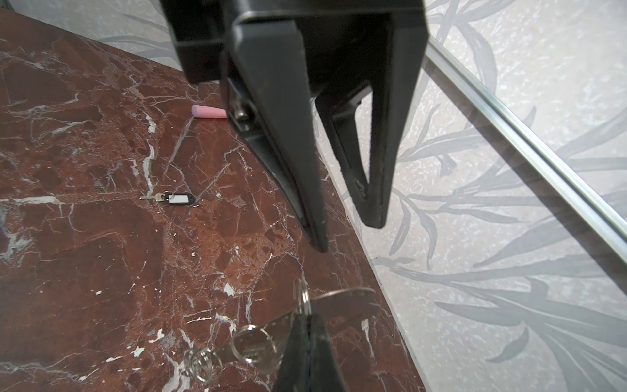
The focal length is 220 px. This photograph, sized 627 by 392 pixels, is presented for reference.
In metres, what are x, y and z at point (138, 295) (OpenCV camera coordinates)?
(-0.220, 0.120, 0.291)

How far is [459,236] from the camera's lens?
46.6 cm

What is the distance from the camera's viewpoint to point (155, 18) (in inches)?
22.28

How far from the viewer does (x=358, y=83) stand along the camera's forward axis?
0.096 meters

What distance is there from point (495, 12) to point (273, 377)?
728mm

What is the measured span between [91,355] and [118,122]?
35.4cm

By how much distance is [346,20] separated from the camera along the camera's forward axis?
0.237 feet

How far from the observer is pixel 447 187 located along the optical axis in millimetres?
485

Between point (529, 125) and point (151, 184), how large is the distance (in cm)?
66.9

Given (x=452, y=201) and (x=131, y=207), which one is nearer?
(x=131, y=207)

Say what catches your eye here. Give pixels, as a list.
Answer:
- keyring (342,298)

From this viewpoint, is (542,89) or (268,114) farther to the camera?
(542,89)

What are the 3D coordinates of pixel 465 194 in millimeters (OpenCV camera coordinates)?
(335, -6, 461)

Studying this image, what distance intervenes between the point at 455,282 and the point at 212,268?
0.487 m

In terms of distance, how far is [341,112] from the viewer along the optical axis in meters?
0.122

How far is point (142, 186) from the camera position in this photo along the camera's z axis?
369mm

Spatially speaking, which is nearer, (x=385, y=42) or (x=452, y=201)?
(x=385, y=42)

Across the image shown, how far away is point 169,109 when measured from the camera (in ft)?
1.607
